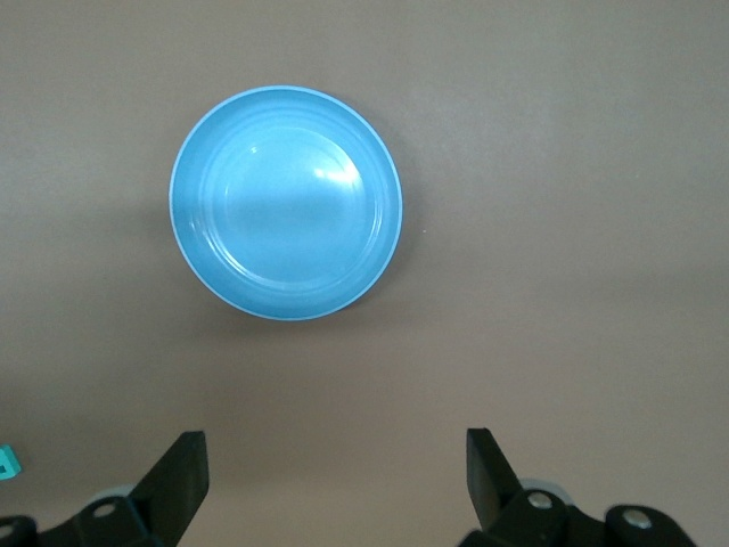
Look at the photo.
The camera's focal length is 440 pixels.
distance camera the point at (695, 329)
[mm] 424 millimetres
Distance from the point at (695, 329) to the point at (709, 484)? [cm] 17.8 centimetres
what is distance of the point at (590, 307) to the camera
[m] 0.419 metres
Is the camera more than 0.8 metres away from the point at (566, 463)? no
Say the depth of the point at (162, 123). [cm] 38.2 centimetres
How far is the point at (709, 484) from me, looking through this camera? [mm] 463 millimetres
